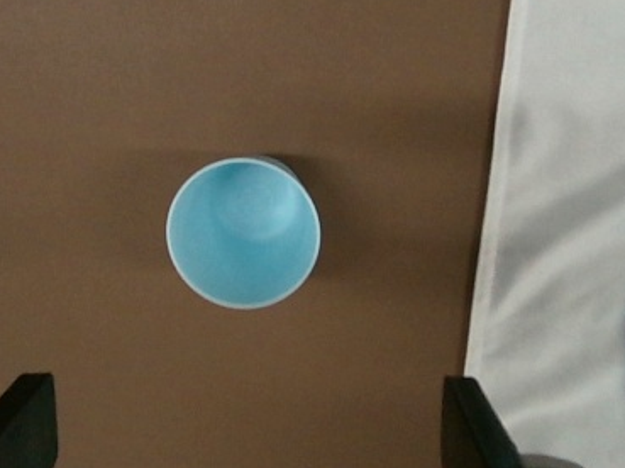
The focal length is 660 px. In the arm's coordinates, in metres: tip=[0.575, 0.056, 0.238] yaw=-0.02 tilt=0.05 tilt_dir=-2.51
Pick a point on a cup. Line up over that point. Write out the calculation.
Cup: at (244, 233)
Going straight down, the gripper lands at: (288, 222)
Gap right in the image ≈ -0.027 m
Gap up in the image ≈ -0.007 m
Image right, in the arm's axes = (cos(yaw), sin(yaw)) = (cos(-0.02), sin(-0.02)) = (1.000, -0.020)
Image up, in the arm's axes = (-sin(yaw), cos(yaw)) = (0.020, 1.000)
Move = gap right * image right + gap up * image up = -0.027 * (1.000, -0.020) + (-0.007) * (0.020, 1.000) = (-0.027, -0.006) m
Goal = tip + move = (0.575, 0.056) + (-0.027, -0.006) = (0.548, 0.050) m
Distance to move = sqrt((-0.027)^2 + (-0.006)^2) = 0.028 m
Already lined up (within 0.02 m)? 0.028 >= 0.02, so no
